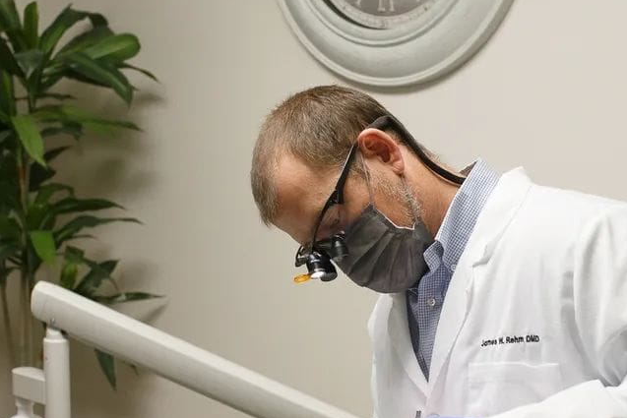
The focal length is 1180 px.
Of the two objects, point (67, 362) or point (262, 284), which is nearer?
point (67, 362)

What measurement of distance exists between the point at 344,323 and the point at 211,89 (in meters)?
0.73

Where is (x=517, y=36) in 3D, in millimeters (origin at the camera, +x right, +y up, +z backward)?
(438, 370, -2535)

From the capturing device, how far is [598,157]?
8.06 feet

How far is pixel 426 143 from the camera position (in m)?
2.73

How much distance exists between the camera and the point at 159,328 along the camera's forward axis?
3.40m

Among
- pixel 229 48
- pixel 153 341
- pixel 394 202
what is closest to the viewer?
pixel 394 202

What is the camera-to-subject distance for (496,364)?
1.47 metres

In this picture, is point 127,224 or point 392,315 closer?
point 392,315

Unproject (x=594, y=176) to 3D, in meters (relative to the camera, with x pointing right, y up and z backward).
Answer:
(0.59, 0.07, -2.47)

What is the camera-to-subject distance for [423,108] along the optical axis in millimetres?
2713

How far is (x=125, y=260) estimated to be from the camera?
135 inches

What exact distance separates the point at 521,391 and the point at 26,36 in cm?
204

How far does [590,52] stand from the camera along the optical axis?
2440 mm

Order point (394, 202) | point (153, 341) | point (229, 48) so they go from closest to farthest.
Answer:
point (394, 202), point (153, 341), point (229, 48)

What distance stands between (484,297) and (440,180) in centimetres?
20

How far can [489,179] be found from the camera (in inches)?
63.4

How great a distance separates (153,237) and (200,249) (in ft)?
0.61

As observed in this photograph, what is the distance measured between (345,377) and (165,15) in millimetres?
1103

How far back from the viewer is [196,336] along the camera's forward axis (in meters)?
3.27

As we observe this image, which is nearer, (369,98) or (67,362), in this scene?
(369,98)

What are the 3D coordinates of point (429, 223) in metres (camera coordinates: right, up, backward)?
(0.16, -0.02, -1.62)

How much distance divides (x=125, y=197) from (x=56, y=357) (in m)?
1.08
